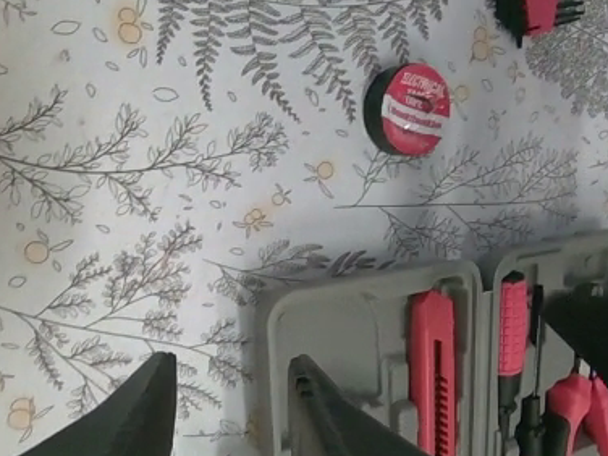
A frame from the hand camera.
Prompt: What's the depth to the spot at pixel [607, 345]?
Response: 9.4 inches from the camera.

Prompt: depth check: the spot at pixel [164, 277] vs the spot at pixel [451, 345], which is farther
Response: My answer is the spot at pixel [451, 345].

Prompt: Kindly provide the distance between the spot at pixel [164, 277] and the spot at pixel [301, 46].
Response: Best guess: 4.7 inches.

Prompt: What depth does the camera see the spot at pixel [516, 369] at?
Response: 13.6 inches from the camera.

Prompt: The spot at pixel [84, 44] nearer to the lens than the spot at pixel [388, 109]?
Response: yes

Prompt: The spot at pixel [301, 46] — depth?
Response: Depth: 11.3 inches.

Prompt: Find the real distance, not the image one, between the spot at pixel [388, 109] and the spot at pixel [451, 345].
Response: Best guess: 4.9 inches.

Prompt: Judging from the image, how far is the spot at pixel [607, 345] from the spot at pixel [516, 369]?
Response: Roughly 4.3 inches in a straight line.

